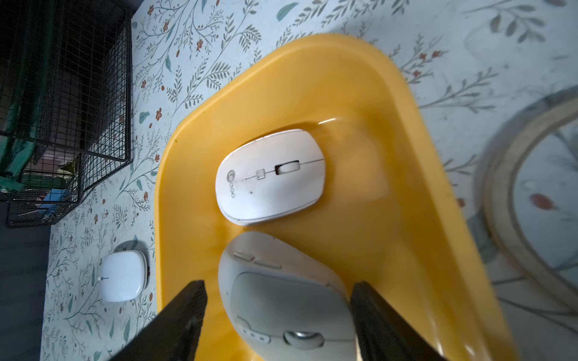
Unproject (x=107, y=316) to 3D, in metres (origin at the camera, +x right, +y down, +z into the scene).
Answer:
(-0.258, 0.195, 0.303)

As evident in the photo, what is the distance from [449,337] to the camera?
102mm

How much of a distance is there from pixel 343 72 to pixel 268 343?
134 mm

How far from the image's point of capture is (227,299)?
0.12 m

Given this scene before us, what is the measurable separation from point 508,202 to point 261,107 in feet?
0.45

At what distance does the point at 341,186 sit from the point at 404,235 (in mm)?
45

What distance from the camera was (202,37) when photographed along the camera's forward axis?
255 millimetres

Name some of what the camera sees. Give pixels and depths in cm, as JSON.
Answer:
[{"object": "grey mouse", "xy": [281, 306], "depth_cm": 10.1}]

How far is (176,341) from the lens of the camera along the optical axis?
0.07 meters

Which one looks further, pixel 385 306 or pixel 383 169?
pixel 383 169

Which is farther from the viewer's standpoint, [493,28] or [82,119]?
[82,119]

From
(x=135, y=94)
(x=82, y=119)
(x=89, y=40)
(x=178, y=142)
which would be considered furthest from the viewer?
(x=82, y=119)

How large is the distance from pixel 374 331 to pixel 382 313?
0.035 ft

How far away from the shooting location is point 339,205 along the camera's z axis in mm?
139

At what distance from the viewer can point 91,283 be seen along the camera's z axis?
1.135ft

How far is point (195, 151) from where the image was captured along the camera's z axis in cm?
15.6

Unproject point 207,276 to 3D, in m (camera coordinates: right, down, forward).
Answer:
(-0.056, 0.072, 0.157)

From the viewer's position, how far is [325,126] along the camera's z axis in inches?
5.81
